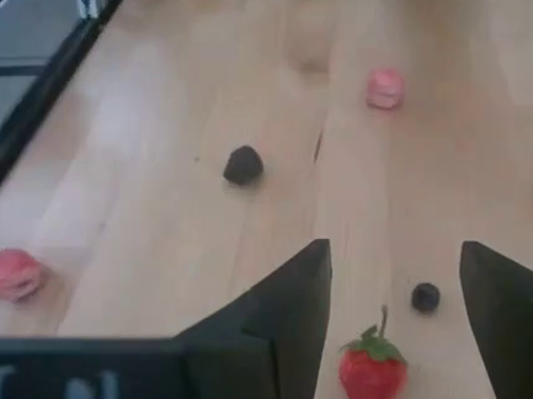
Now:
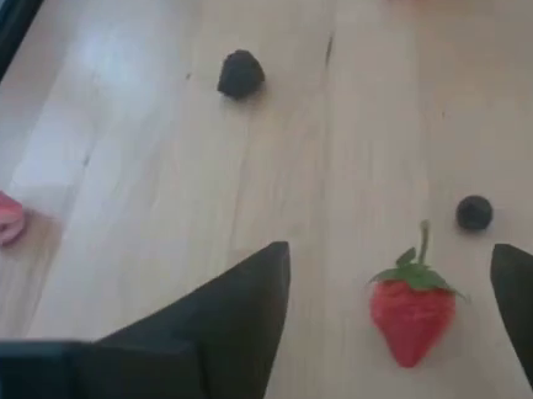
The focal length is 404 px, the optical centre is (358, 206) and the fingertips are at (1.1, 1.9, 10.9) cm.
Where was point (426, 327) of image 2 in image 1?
[382, 391]
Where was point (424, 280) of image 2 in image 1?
[382, 351]
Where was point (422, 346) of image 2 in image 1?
out of view
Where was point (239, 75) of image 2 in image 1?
[243, 167]
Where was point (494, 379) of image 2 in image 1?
out of view
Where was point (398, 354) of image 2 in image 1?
out of view
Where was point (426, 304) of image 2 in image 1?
[383, 372]
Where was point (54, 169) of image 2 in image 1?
[71, 232]
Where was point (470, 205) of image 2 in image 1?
[423, 290]
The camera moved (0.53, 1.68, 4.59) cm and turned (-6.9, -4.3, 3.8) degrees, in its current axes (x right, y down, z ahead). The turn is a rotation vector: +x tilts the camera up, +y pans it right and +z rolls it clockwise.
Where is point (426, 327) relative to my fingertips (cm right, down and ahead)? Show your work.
In image 1: (382, 391)
Lens distortion: small
Without the rotation = (382, 391) rotated by (6.9, 4.3, -3.8) degrees = (421, 333)
Parallax in y = 333 − 327 = 6 px, too small to triangulate
Estimated depth ≈ 13.4 cm
Right of the camera = (x − centre x) × depth ÷ focal length = (426 − 358) × 13.4 ÷ 404 = 2.3 cm
Down from the camera = (y − centre y) × depth ÷ focal length = (327 − 206) × 13.4 ÷ 404 = 4.0 cm
From the fingertips = (right, down, depth) − fingertips = (2.3, 4.0, 13.4) − (1.1, 1.9, 10.9) = (1.2, 2.1, 2.5) cm
Between the fingers? no
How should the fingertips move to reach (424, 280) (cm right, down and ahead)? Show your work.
In image 1: (382, 351)
Lens distortion: small, but there's too little parallax to triangulate reliably
Estimated depth ≈ 13.9 cm
Right of the camera = (x − centre x) × depth ÷ focal length = (424 − 358) × 13.9 ÷ 404 = 2.3 cm
Down from the camera = (y − centre y) × depth ÷ focal length = (280 − 206) × 13.9 ÷ 404 = 2.5 cm
From the fingertips = (right, down, depth) − fingertips = (2.3, 2.5, 13.9) − (1.1, 1.9, 10.9) = (1.2, 0.6, 3.0) cm
Between the fingers? no
